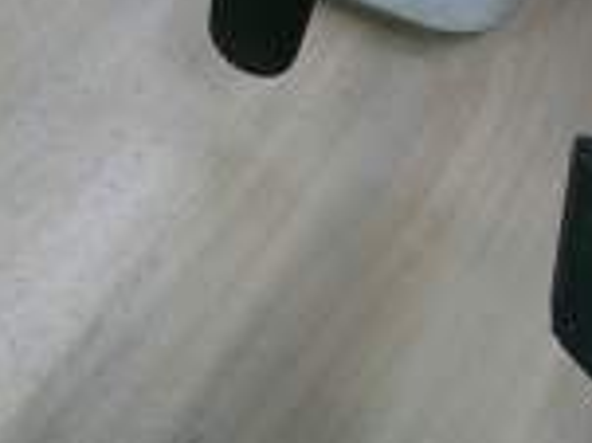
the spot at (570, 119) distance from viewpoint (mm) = 169
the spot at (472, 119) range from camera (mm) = 166
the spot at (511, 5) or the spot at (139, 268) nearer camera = spot at (139, 268)
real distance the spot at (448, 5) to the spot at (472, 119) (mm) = 22
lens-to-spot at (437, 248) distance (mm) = 153
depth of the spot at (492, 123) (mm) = 166
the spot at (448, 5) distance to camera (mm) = 164
